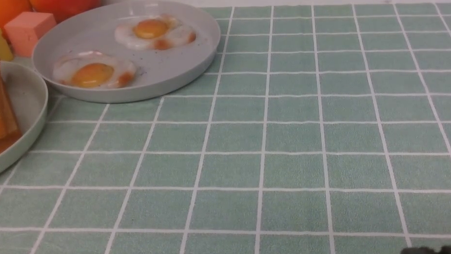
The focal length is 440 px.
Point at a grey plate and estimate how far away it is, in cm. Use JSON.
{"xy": [171, 67], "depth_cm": 45.3}
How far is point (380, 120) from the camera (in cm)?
37.7
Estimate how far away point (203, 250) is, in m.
0.289
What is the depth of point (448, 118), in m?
0.373
